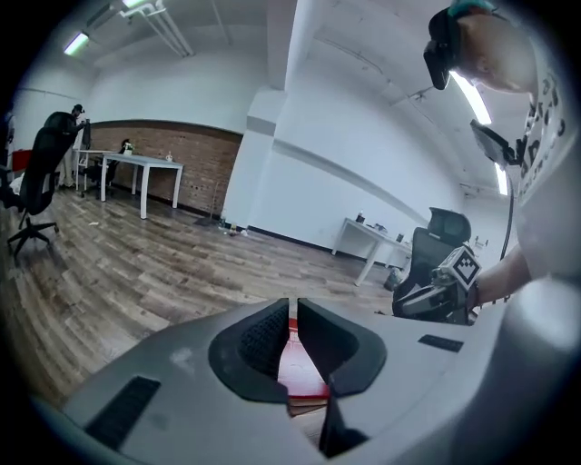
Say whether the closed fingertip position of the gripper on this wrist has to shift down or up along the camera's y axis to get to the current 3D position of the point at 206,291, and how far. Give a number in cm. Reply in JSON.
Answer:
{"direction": "down", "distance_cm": 38.6}

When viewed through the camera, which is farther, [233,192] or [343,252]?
[343,252]

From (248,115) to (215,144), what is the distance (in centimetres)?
73.0

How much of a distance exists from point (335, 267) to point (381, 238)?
84.1 centimetres

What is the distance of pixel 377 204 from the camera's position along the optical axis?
93.92 inches

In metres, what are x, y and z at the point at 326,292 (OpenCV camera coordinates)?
(0.343, 0.647, 1.375)

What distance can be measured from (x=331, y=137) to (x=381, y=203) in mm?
1557

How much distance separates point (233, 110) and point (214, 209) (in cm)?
157.7

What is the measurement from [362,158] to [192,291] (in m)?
2.71

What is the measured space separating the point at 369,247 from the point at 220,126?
346.5 cm

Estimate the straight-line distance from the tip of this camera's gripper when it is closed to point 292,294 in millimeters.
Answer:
1202

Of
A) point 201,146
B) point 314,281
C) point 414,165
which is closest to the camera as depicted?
point 314,281

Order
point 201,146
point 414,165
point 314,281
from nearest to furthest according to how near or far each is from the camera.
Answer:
point 314,281, point 201,146, point 414,165

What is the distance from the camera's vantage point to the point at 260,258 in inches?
62.34

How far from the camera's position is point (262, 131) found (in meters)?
1.61

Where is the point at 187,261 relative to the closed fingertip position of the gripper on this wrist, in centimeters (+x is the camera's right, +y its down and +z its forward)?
(-97.5, 20.9, 94.0)

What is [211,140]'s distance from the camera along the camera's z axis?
171.3cm

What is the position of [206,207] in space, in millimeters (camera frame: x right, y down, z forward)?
(-1458, -413, 2044)

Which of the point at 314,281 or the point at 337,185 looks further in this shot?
the point at 337,185

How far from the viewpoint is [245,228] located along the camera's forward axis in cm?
205.1

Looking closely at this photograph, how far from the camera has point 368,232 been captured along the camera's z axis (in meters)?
1.78

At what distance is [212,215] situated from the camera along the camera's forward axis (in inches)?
82.77

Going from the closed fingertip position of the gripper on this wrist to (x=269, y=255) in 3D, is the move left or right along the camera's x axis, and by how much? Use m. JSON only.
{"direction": "left", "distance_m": 0.326}

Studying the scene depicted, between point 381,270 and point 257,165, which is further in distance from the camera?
point 381,270

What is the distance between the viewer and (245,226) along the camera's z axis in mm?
2039

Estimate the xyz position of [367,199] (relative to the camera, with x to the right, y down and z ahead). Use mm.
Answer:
(1346, -608, 2325)

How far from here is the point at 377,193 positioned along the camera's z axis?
2.31m
